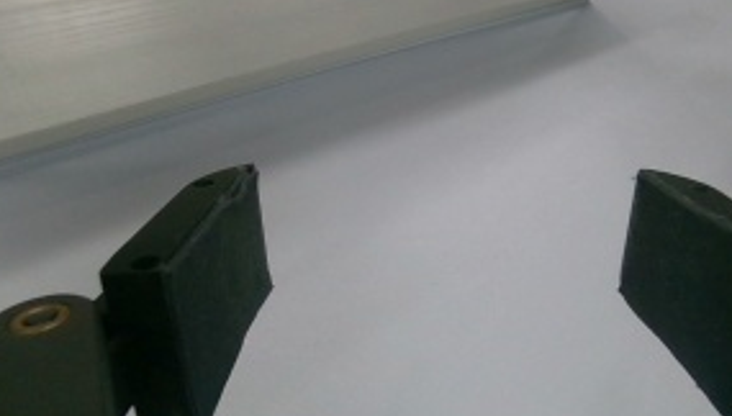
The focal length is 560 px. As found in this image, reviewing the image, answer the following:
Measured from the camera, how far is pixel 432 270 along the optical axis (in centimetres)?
23.2

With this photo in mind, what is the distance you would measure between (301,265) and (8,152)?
112mm

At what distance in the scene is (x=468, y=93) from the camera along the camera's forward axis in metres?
0.31

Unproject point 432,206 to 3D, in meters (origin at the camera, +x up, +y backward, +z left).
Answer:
(0.001, -0.253, -0.031)

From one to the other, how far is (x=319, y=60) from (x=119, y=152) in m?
0.10

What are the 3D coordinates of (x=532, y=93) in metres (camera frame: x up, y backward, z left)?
(0.067, -0.322, -0.099)

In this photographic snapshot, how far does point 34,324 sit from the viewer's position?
7.4 cm

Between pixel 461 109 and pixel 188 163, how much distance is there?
5.67 inches

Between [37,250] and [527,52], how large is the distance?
28.4cm

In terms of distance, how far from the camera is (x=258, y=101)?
26.4cm

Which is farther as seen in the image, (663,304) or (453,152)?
(453,152)

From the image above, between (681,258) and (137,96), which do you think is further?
(137,96)

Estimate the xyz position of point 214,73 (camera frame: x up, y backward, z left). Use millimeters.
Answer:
(59, -250, 66)

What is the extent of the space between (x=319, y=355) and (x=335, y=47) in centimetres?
15.6

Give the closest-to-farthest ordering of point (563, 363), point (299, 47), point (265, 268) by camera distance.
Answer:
point (265, 268)
point (563, 363)
point (299, 47)

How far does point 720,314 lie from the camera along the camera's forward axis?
8.0 cm

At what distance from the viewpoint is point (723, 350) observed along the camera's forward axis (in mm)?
80

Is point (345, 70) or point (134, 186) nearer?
point (134, 186)

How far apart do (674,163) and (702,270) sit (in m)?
0.27

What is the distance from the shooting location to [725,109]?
364mm

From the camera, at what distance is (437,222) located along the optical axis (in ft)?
0.81

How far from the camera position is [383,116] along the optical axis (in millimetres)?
279

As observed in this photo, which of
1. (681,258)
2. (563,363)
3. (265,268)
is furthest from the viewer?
(563,363)
